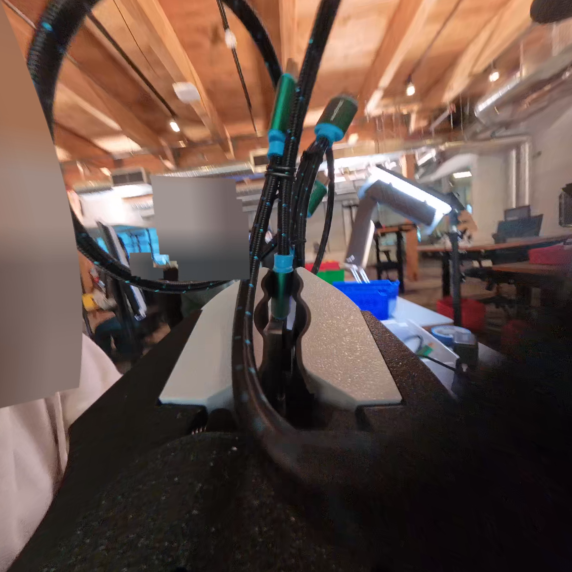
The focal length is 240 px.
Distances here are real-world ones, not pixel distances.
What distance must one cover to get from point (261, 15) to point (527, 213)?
142.76 inches

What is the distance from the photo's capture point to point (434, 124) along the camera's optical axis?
4197 mm

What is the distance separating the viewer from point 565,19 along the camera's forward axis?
40.99 inches

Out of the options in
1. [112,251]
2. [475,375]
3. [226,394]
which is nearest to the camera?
[226,394]

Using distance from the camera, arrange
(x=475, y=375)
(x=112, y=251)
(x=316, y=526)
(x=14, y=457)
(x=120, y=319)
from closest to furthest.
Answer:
(x=316, y=526)
(x=14, y=457)
(x=475, y=375)
(x=112, y=251)
(x=120, y=319)

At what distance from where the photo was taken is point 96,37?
251.1 cm

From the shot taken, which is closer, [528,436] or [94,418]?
[94,418]

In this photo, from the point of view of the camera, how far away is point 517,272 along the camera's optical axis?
1.63 meters

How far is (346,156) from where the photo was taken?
4.53 meters

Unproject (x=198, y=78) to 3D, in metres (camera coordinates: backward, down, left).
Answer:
(-3.182, -2.751, 1.155)

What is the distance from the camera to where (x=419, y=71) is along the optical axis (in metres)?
3.60

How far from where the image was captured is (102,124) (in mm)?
3801

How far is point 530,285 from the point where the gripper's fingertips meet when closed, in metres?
2.29

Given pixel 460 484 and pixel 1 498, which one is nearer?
pixel 460 484

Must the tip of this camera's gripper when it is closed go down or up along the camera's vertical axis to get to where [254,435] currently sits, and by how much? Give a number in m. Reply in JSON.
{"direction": "down", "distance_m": 0.043}

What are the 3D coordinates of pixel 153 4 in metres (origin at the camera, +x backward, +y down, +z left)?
(-2.123, -2.492, 1.172)

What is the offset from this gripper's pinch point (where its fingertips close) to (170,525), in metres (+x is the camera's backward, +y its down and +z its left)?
(0.104, 0.049, 0.018)

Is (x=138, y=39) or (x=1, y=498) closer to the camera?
(x=1, y=498)

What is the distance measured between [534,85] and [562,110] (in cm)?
112.0

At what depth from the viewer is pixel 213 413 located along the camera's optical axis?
2.41 inches

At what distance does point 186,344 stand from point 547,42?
4.47 metres

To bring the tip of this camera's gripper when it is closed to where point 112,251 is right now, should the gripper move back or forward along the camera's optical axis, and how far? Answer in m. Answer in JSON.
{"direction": "forward", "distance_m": 0.585}

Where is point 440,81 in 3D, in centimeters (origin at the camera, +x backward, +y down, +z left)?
(-381.3, -325.0, -245.0)

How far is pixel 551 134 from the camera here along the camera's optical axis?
402.4 cm

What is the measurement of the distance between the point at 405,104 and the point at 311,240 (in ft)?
10.80

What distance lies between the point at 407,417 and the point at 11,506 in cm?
36.4

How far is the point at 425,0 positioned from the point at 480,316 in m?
2.90
